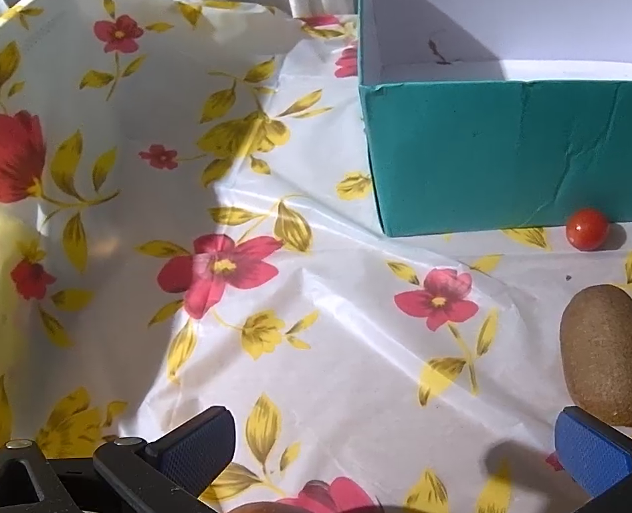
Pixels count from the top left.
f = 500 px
distance the surface at [239, 330] and the surface at [171, 42]
(in centimetres) Use a full sentence. -> The straight-line distance between the surface at [239, 330] and the surface at [171, 42] is 27.4 centimetres.
Find the real distance, not the image one, between the surface at [433, 85] and the surface at [408, 296]. (in centimetres) Use a full sentence. -> The distance from the surface at [433, 85] to the surface at [408, 296] is 11.8 centimetres.
How much distance separates the camera from the surface at [241, 110]? (in centimetres) Use a full sentence. -> The camera is separated from the surface at [241, 110] by 42.2 centimetres.
Which is nearer in depth, the surface at [171, 42] or the surface at [239, 330]? Use a full sentence. -> Of the two, the surface at [171, 42] and the surface at [239, 330], the one nearest the camera is the surface at [239, 330].
Say how far the surface at [245, 182] is from the surface at [507, 482]. (in centimetres) Use a full sentence. -> Measured point to point, the surface at [245, 182] and the surface at [507, 482] are 26.2 centimetres apart.
Please report the distance between the lens and the surface at [433, 85]. (in centimetres) Use a full sentence. -> By my estimate, the surface at [433, 85] is 22.0 centimetres from the camera.
